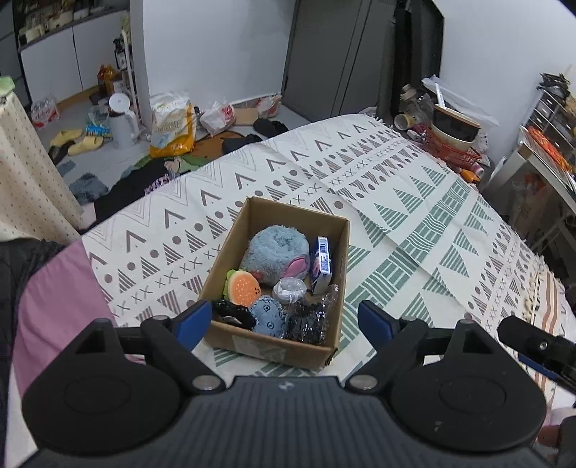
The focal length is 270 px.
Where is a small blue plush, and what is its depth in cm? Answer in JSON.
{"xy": [277, 254], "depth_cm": 35.5}
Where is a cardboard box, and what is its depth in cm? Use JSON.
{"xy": [259, 213], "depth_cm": 40.0}
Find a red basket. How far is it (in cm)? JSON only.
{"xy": [436, 147], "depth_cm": 67.8}
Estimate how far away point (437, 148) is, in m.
0.677
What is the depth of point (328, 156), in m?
0.611
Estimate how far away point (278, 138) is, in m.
0.634
